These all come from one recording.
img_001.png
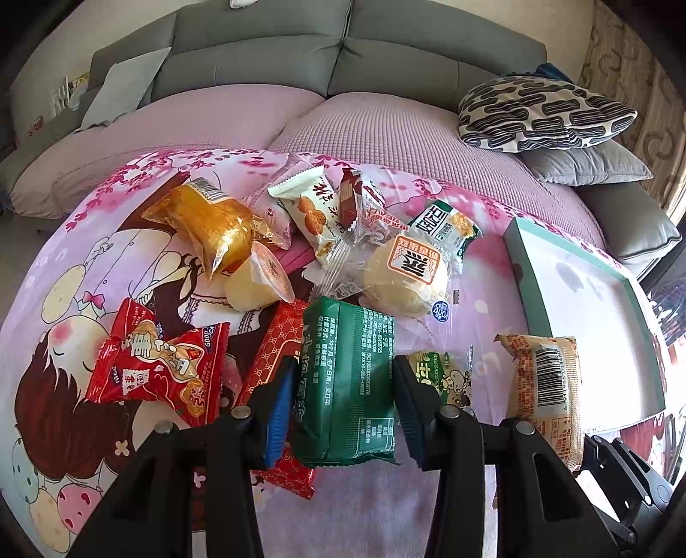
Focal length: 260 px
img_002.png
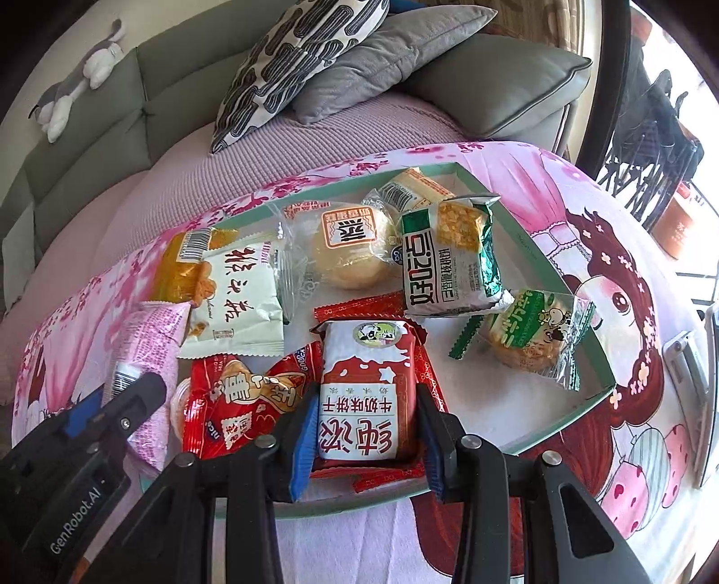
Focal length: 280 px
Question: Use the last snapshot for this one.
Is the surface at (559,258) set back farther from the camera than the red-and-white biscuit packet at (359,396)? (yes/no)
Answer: Yes.

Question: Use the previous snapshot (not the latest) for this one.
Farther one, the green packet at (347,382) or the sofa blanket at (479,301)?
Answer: The more distant is the sofa blanket.

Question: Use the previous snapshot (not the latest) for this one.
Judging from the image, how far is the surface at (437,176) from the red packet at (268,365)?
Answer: Estimated: 353 millimeters.

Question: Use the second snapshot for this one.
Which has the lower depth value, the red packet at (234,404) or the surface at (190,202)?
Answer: That's the red packet at (234,404).

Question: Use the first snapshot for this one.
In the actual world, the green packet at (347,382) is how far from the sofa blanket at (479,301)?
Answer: About 153 millimeters, straight-line.

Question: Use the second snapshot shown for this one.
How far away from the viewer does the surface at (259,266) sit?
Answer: I'd estimate 156 millimeters.

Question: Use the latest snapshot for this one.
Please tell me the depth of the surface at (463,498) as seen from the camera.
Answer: The camera is 65 millimeters from the surface at (463,498).

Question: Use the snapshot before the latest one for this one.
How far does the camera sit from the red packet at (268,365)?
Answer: Estimated at 146 millimeters.

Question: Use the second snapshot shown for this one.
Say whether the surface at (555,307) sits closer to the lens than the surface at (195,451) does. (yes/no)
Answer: No.

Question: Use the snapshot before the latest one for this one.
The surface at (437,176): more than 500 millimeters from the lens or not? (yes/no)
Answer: No.

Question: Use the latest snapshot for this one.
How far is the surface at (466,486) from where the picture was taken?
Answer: 65 millimeters, roughly.

